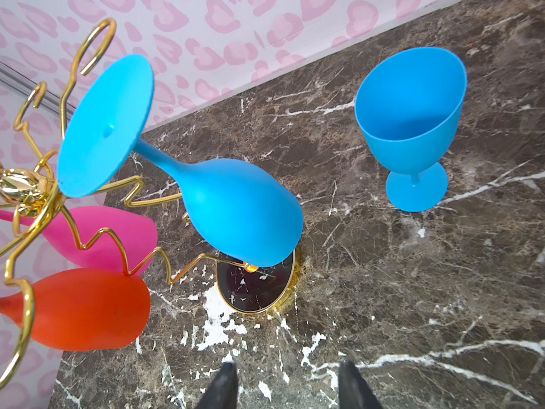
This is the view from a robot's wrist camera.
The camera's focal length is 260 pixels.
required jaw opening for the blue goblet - 8.2 cm
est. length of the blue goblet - 17.8 cm
